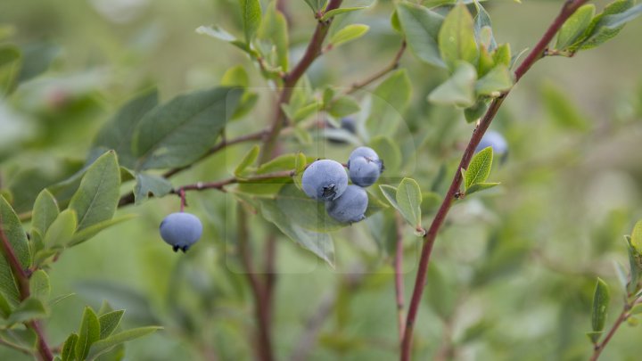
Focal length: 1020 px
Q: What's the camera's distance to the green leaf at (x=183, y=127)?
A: It's 31.4 centimetres away.
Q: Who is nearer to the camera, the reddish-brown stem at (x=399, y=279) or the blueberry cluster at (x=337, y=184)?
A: The blueberry cluster.
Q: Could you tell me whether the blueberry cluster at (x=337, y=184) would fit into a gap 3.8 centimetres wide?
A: yes
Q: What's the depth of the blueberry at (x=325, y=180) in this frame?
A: Somewhere near 27.4 centimetres.
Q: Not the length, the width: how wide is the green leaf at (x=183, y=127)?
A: Maybe 2.0 centimetres.
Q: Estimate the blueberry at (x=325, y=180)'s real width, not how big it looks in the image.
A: 1.2 centimetres or so.
